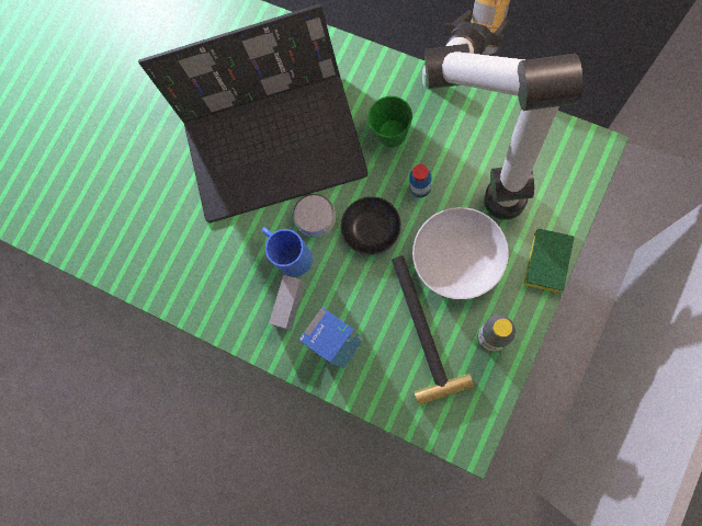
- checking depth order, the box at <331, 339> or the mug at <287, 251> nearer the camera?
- the box
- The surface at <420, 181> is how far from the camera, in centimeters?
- approximately 122 cm
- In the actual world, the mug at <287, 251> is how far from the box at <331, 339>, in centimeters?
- approximately 30 cm
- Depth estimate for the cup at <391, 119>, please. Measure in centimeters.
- approximately 134 cm
